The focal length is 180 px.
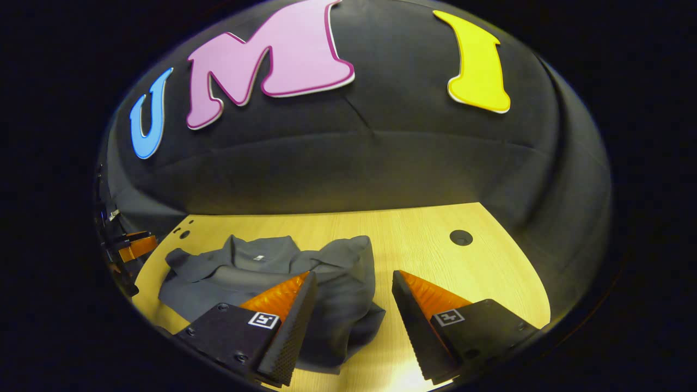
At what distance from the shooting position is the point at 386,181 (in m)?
0.358

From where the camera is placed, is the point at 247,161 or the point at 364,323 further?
the point at 247,161

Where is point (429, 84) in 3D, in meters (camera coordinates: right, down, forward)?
(0.129, -0.214, 0.200)

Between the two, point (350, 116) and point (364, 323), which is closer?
point (364, 323)

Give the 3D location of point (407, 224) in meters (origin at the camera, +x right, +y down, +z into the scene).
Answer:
(0.129, 0.061, 0.374)

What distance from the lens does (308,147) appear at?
297 mm

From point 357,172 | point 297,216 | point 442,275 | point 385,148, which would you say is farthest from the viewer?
point 297,216

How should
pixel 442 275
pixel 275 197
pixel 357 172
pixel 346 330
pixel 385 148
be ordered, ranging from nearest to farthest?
pixel 346 330 < pixel 442 275 < pixel 385 148 < pixel 357 172 < pixel 275 197

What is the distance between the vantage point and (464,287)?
8.10 inches

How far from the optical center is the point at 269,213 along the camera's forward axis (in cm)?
45.1

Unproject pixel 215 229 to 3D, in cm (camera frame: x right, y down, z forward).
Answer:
(-42.1, 10.3, 42.4)

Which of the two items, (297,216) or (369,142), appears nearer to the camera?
(369,142)

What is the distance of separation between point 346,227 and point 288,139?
24.5 centimetres

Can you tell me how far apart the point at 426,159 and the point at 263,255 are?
398 millimetres

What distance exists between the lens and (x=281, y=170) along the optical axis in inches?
13.26

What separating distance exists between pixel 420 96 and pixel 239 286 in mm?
490

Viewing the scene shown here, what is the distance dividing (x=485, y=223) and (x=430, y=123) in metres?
0.295

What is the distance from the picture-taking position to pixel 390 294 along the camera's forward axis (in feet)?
0.755

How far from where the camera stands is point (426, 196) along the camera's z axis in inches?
15.29

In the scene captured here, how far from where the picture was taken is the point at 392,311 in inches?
7.93

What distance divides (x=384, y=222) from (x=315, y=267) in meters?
0.192

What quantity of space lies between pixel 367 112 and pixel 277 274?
349 millimetres

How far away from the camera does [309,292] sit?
0.359 ft
